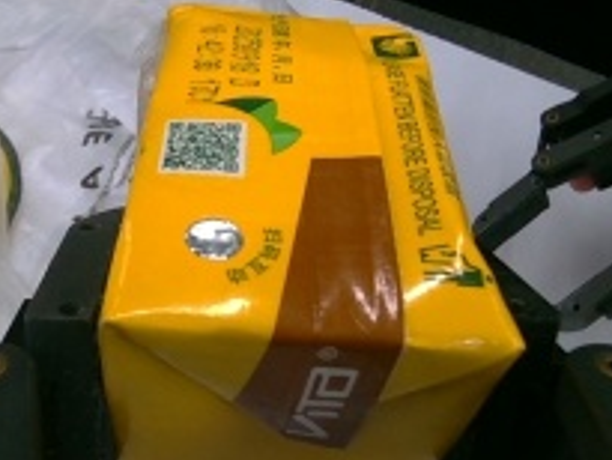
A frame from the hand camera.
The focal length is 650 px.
In this photo, of the yellow drink carton located at column 294, row 327 and pixel column 577, row 186, the more distant one is pixel column 577, row 186.
Pixel column 40, row 22 and pixel column 270, row 270 differ in depth, and the closer of them is pixel column 270, row 270.
The z-distance from the camera to pixel column 565, row 255 is 15.8 inches.
In this photo, of pixel column 500, row 303 and pixel column 497, row 156, the one closer to the camera is pixel column 500, row 303.
The z-distance from the camera to pixel column 129, row 28 is 14.4 inches.
The actual distance between the yellow drink carton located at column 294, row 327 and pixel column 497, row 156 is close to 15.1 inches.
